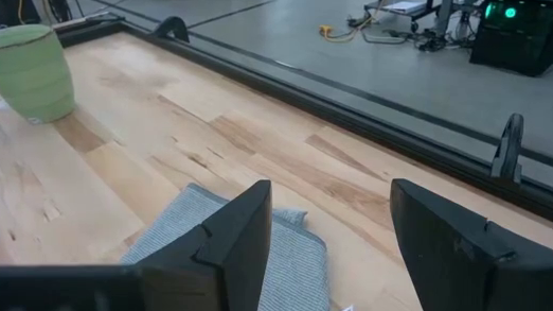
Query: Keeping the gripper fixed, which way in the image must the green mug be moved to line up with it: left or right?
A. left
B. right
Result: B
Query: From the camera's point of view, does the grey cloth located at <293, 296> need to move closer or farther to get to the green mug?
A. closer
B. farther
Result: B
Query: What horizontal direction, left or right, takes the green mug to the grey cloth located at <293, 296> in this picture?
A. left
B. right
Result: B
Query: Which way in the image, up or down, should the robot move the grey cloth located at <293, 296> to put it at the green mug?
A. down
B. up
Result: B
